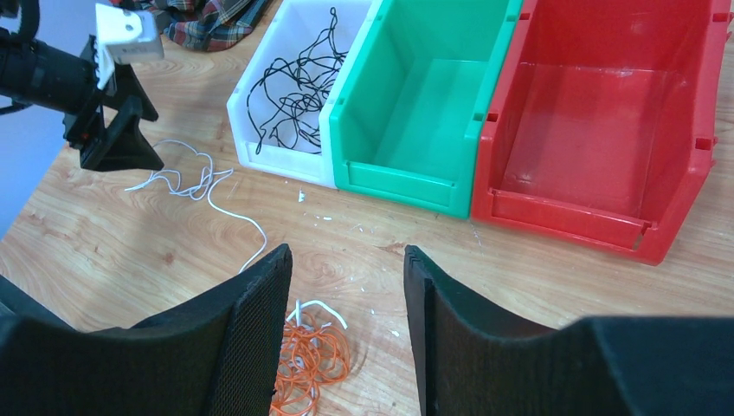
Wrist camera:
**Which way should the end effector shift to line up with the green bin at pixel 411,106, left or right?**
Right.

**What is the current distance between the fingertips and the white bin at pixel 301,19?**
33.3 cm.

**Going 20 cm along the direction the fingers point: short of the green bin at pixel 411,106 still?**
Yes.

